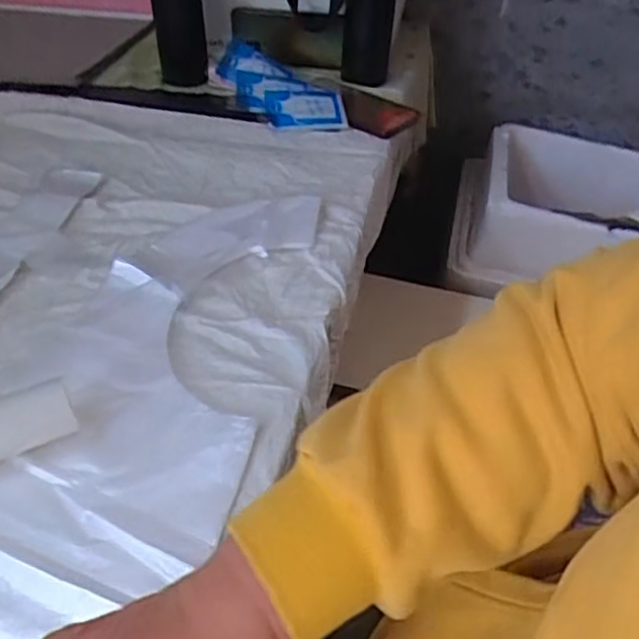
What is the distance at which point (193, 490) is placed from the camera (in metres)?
0.41

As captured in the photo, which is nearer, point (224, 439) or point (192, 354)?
point (224, 439)

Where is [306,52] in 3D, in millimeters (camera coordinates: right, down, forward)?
(-16, -349, 855)

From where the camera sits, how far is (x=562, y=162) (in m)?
1.02

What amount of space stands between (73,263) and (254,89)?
0.33 metres

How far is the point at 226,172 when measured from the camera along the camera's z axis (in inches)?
26.79

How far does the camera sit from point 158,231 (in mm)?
620

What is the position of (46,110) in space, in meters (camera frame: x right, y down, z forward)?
(-0.308, -0.235, 0.738)

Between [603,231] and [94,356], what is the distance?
675 millimetres

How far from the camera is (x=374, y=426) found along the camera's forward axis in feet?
1.00

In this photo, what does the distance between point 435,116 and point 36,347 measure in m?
0.81

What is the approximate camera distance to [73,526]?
39.7 centimetres

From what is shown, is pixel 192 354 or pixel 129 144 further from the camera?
pixel 129 144

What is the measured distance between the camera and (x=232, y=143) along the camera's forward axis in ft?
2.36

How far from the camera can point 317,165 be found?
0.70m

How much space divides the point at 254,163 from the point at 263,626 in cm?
51.2

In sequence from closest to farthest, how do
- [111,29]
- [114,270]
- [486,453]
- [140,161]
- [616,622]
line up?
[616,622] → [486,453] → [114,270] → [140,161] → [111,29]

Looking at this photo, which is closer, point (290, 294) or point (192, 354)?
point (192, 354)

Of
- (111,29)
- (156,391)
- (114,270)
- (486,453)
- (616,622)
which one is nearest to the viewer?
(616,622)

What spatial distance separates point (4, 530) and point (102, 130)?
483mm

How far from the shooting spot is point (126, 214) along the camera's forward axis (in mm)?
634

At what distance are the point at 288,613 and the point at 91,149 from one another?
0.58 meters

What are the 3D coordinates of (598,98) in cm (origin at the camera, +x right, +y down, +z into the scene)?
(42.6, -33.8, 100.3)
